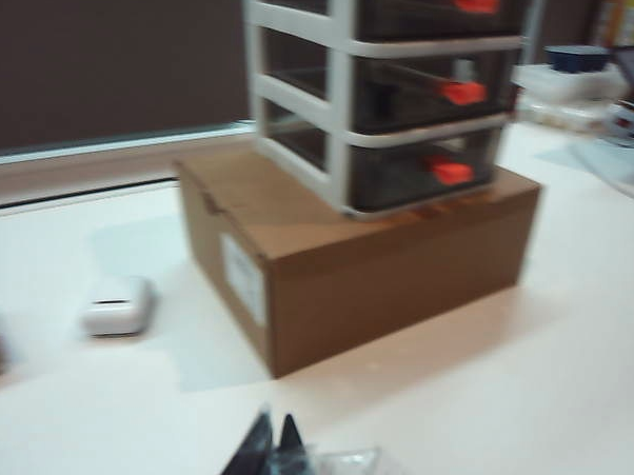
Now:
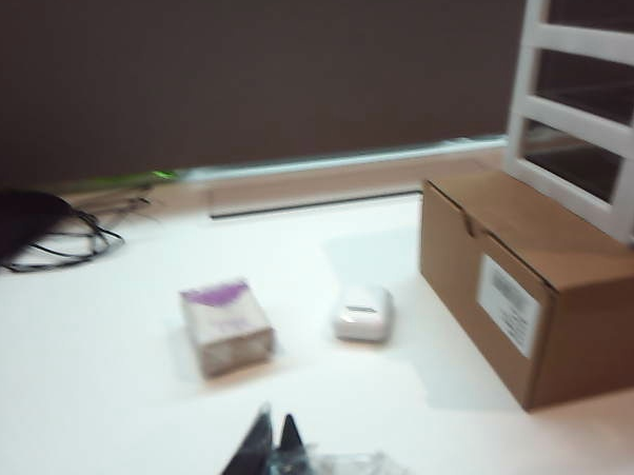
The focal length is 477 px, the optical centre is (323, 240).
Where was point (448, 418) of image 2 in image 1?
[195, 399]
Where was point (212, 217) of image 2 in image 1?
out of view
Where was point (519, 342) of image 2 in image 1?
[256, 314]
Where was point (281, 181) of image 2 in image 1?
[46, 170]
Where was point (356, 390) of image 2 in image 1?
[102, 389]
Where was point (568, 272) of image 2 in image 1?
[285, 242]
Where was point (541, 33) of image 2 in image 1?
[258, 10]
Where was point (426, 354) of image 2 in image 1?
[183, 339]
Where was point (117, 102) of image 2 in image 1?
out of view
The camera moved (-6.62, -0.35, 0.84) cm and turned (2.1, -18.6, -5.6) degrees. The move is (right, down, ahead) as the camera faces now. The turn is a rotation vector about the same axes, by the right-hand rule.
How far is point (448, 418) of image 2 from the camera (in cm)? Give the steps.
Match in image 1: (195, 399)
Lens distortion: small
Without the rotation = (195, 399) rotated by (-2.1, 18.6, 5.6) degrees = (337, 407)
Disparity in x = 337 - 448 = -111 px
Pixels from centre = 337 - 323 = 14 px
Depth = (focal length · move right - pixels from centre · move ahead) / disparity = (477 · (-6.62) - 14 · 0.84) / (-111) = (-3157.74 - 11.76) / (-111) = -3169.5 / (-111) = 28.6 cm
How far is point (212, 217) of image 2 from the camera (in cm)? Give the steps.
Match in image 1: out of view, so can't triangulate
Estimated depth ≈ 57.1 cm
